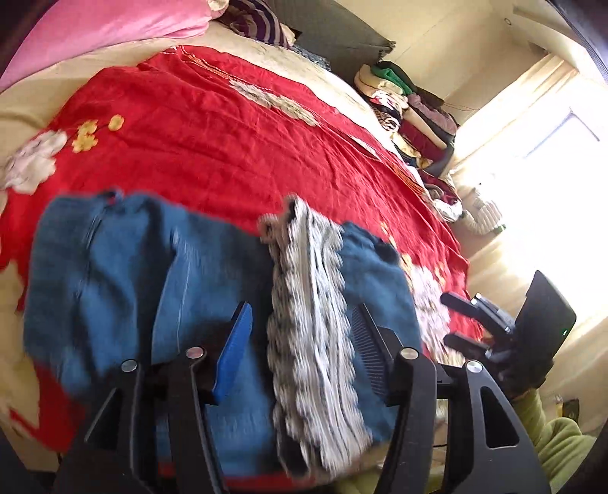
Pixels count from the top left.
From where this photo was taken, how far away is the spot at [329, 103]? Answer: ~67.0 cm.
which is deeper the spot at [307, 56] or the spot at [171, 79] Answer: The spot at [307, 56].
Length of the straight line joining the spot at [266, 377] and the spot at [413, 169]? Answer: ~178.0 cm.
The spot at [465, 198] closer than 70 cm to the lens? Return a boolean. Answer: False
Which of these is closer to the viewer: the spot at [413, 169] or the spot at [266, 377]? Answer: The spot at [266, 377].
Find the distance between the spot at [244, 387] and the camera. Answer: ~10.7 cm.
